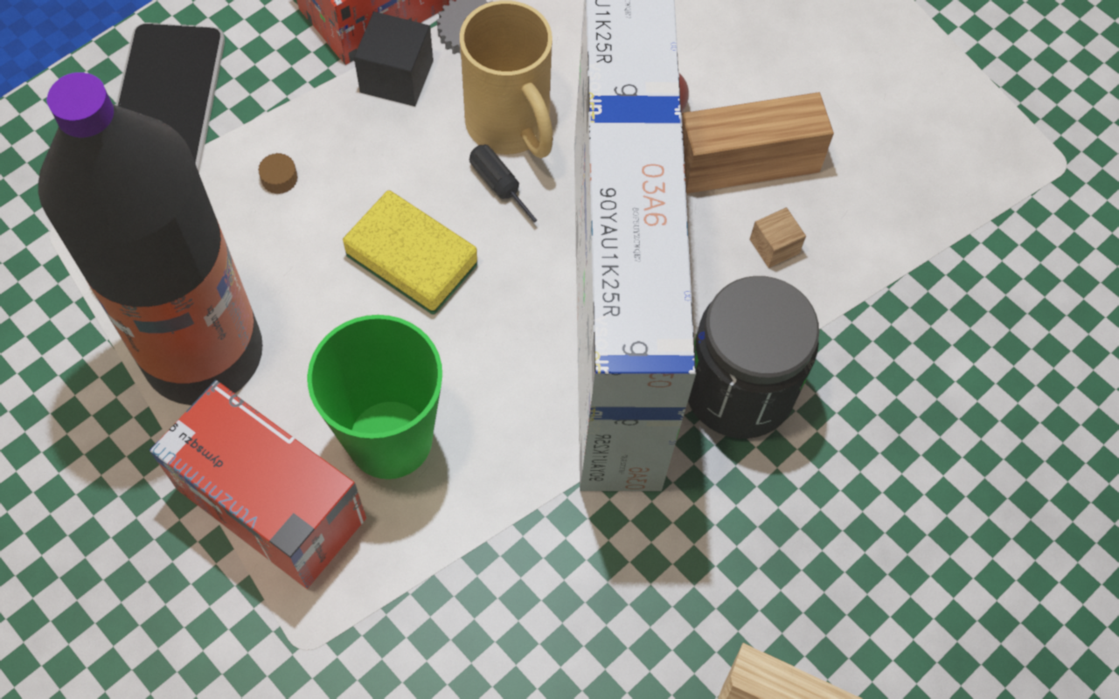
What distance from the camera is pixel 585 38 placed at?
0.893 metres

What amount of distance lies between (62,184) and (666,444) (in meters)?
0.392

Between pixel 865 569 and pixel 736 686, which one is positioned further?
pixel 865 569

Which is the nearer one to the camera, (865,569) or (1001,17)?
(865,569)

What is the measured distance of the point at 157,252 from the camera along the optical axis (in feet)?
2.564

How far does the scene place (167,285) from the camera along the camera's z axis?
32.05 inches

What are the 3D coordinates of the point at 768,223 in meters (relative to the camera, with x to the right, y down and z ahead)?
(0.156, -0.094, 1.014)

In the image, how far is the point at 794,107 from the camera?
102.5 cm

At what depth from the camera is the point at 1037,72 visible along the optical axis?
1.115 metres

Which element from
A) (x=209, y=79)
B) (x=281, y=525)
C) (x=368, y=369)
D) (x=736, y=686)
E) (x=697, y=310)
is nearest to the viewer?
(x=736, y=686)

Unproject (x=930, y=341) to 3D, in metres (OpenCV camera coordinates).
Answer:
(0.275, -0.006, 1.009)

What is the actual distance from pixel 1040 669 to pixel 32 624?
669 millimetres

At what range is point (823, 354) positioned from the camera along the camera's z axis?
100.2cm

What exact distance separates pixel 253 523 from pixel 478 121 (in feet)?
1.187

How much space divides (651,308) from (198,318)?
29.3 centimetres

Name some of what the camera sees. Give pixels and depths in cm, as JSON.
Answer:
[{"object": "box", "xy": [630, 246], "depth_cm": 80.2}, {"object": "cup", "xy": [378, 391], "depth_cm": 95.7}]

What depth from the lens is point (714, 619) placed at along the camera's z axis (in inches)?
36.05

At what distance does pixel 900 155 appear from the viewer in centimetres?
107.7
